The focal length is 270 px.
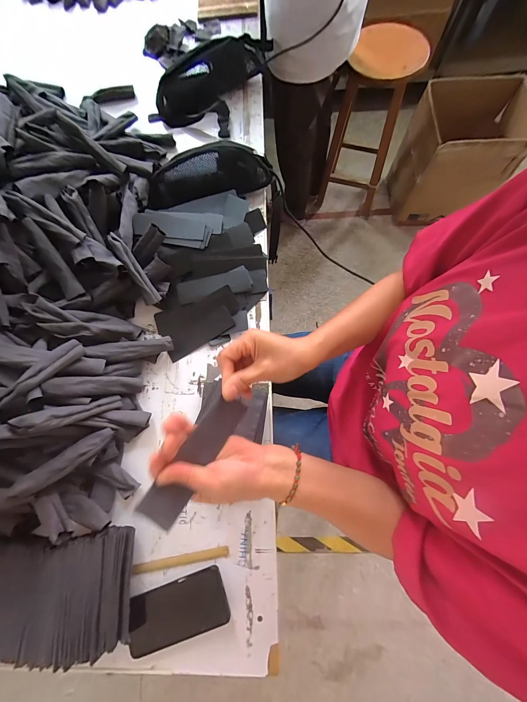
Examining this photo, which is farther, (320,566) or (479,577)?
(320,566)

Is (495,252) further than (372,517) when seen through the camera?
No

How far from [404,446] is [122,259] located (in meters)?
0.54

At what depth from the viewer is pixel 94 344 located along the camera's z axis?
19.95 inches

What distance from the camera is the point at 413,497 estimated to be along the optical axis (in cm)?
28.4

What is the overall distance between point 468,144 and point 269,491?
142.8 cm

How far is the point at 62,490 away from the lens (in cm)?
47.5

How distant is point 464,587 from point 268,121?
207.7 cm

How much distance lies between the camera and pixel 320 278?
4.741 ft

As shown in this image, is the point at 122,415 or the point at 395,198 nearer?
the point at 122,415

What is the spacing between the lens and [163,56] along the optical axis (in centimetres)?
74.6

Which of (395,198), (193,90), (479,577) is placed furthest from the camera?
(395,198)

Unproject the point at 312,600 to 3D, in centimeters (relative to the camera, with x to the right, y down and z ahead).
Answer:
(19.0, 97.6, 107.2)

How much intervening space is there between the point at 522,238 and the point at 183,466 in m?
0.37

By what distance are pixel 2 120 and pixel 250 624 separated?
3.245ft

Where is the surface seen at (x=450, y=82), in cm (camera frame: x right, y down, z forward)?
(74.9, -107.5, 109.9)

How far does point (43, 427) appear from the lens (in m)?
0.41

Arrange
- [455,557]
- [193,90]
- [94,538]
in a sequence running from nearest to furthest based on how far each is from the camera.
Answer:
[455,557], [94,538], [193,90]

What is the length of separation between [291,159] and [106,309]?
43.79 inches

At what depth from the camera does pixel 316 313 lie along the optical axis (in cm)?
136.0

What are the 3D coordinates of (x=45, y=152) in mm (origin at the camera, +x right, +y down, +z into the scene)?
(-418, -380, 525)

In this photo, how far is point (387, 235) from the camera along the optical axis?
1472mm

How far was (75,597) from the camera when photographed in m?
0.42
